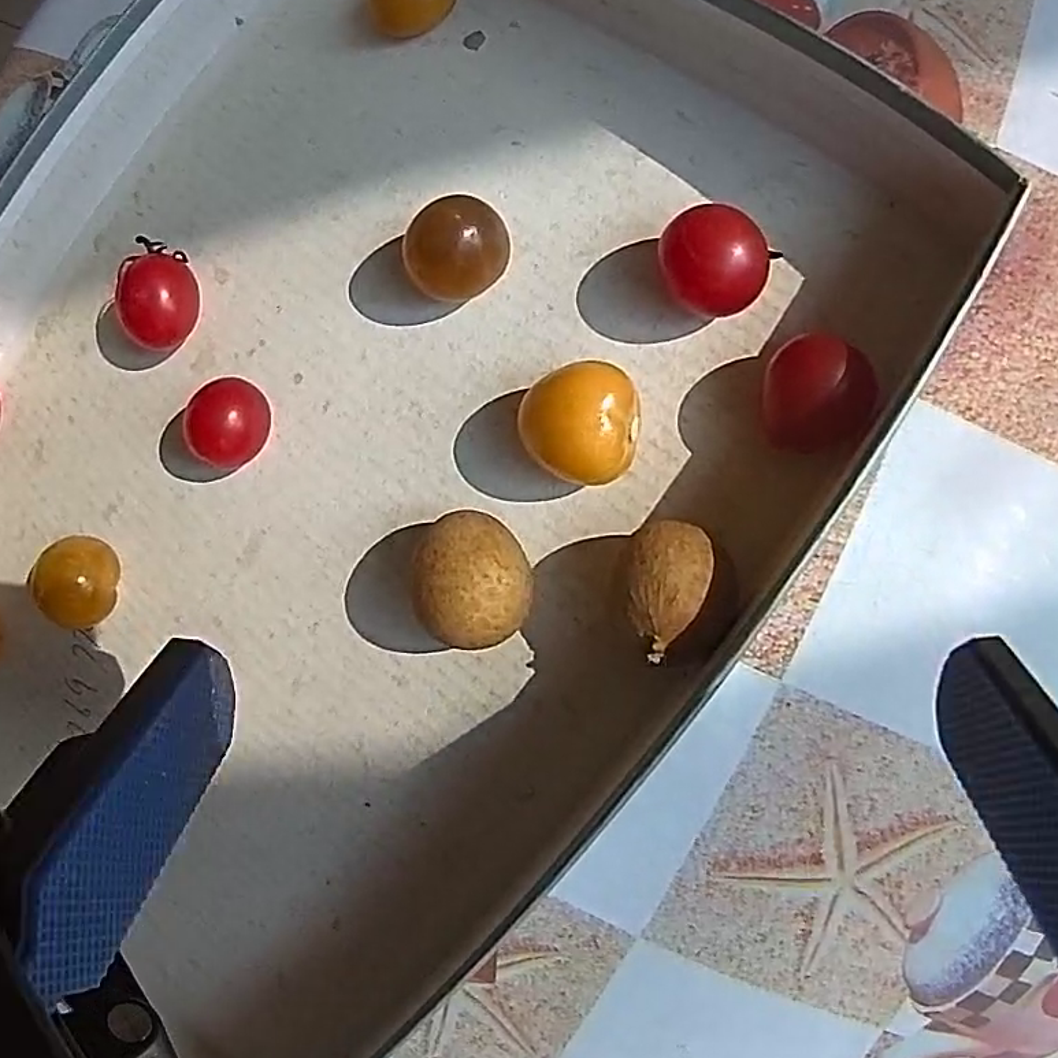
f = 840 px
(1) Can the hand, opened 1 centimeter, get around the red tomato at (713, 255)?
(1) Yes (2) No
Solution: 2
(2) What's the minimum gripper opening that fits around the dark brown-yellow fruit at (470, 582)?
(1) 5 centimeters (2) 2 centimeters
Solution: 2
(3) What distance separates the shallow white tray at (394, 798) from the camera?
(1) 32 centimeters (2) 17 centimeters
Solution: 2
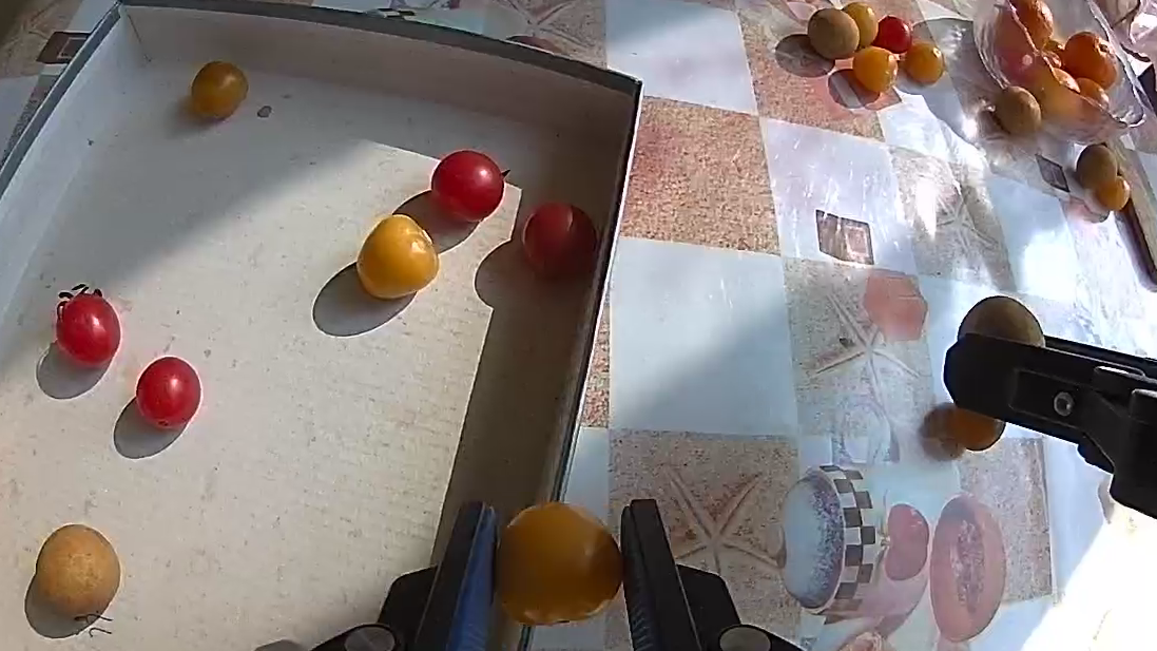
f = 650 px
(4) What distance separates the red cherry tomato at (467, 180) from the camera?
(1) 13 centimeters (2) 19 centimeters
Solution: 2
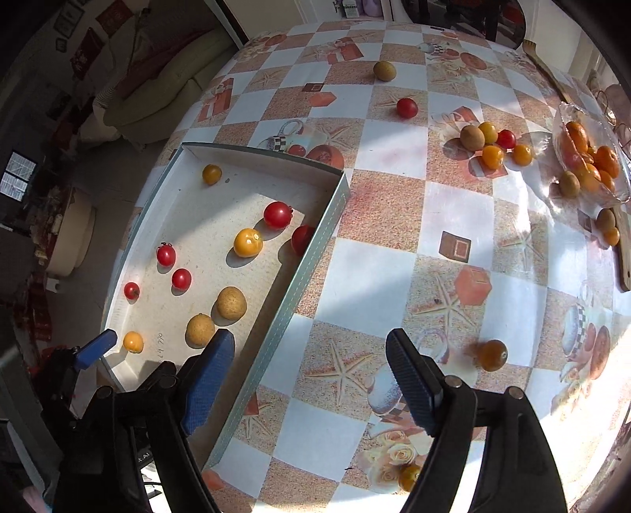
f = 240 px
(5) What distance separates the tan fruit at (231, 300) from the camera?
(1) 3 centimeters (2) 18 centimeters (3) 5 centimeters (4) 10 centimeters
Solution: 2
